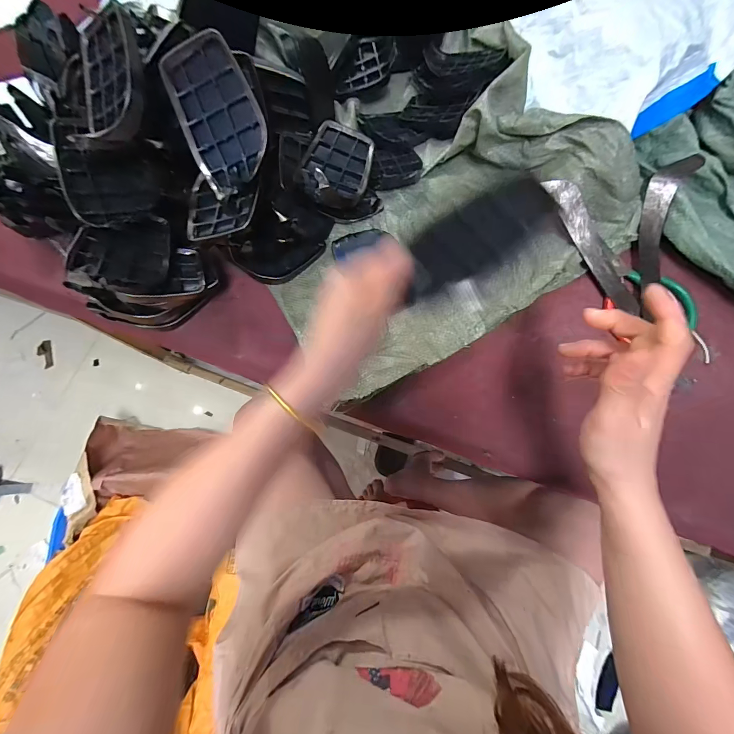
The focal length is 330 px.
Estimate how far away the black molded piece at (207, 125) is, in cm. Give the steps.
Edge pixels: (186, 39), (248, 183)
Actual size ≈ 16.0 cm
Size in pixels = √((248 - 186)² + (183 - 39)²) = 157 px
Depth = focal length · actual size / size in pixels = 330 · 16.0 / 157 = 33.6 cm
